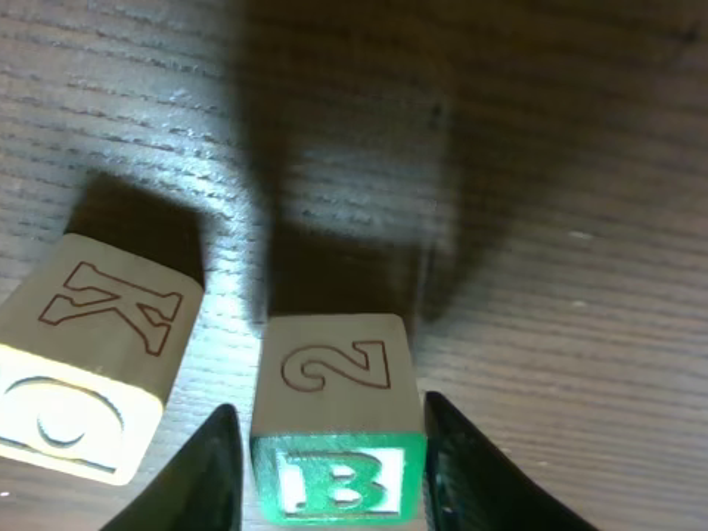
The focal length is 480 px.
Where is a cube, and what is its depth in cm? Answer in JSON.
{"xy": [338, 429], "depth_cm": 8.1}
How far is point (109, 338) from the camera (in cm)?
7.8
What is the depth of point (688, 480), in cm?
13.6
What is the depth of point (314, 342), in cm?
9.6
